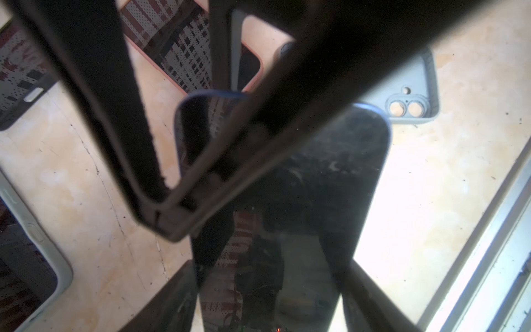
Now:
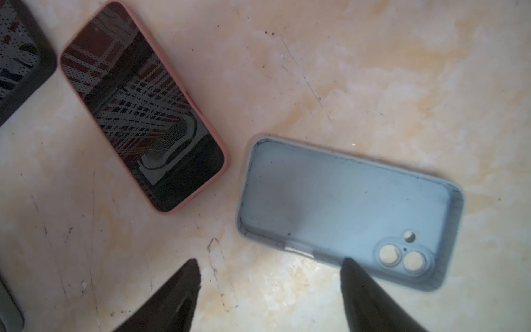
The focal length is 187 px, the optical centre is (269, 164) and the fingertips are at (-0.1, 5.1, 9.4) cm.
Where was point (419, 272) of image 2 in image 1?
[422, 115]
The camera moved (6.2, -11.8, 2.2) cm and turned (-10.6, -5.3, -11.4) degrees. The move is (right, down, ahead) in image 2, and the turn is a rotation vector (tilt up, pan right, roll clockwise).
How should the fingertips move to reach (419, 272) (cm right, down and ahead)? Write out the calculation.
Match in image 1: (422, 115)
Lens distortion: small
Corrected for the turn = (422, 115) rotated by (10.6, 5.3, 11.4) degrees = (475, 108)
Disparity in y = 108 - 272 = -164 px
Pixels from centre = 108 - 164 = -56 px
Depth = (focal length * move down - pixels from centre * move ahead) / disparity = (187 * (-11.8) - (-56) * 2.2) / (-164) = (-2206.6 - (-123.2)) / (-164) = -2083.4 / (-164) = 12.7 cm
Right of the camera ≈ 10.2 cm
Down from the camera ≈ 6.9 cm
Offset = (right, down, depth) - fingertips = (10.2, 6.9, 12.7) - (-0.1, 5.1, 9.4) = (10.3, 1.8, 3.3) cm
Between the fingers? no
